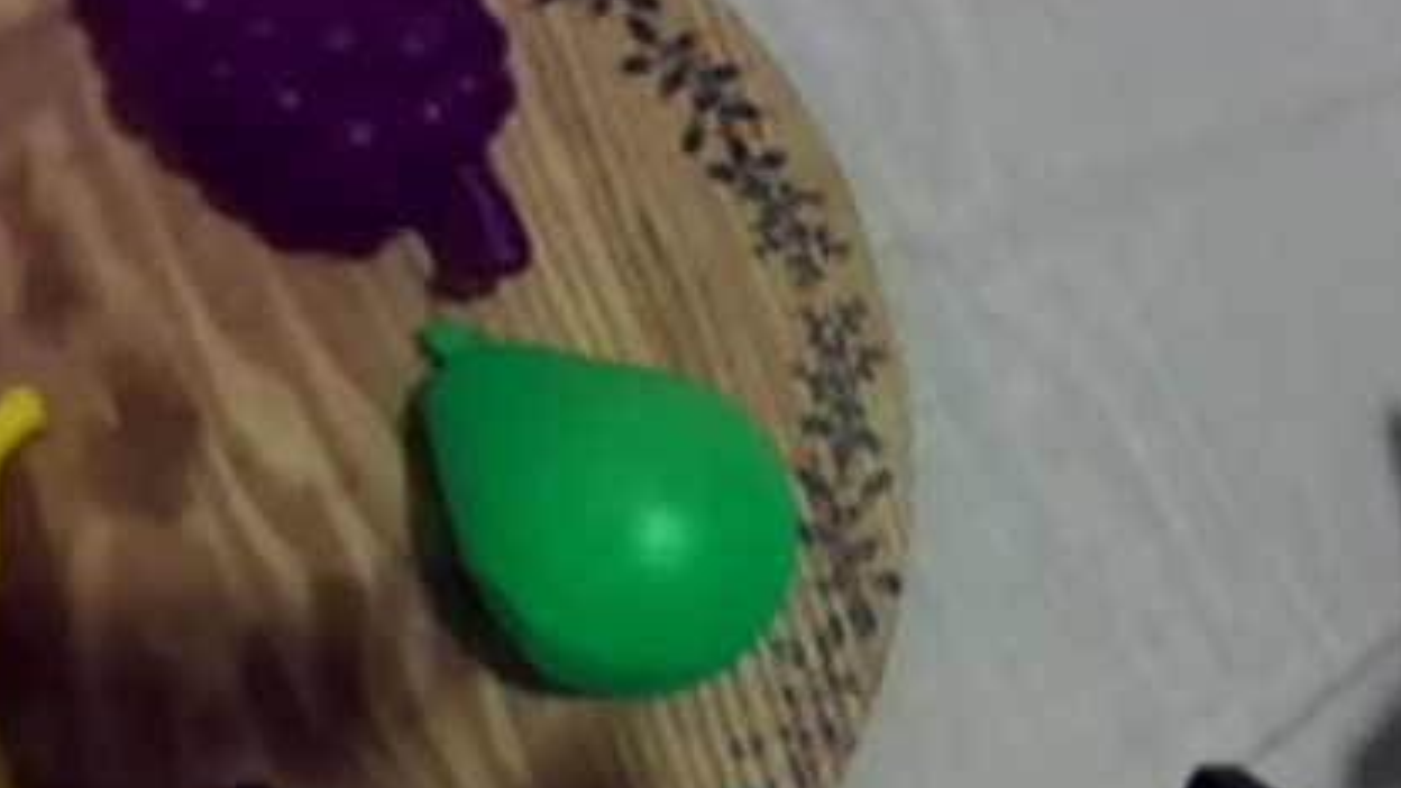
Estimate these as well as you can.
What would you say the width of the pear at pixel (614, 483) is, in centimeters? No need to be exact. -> 7
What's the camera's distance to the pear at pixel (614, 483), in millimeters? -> 243
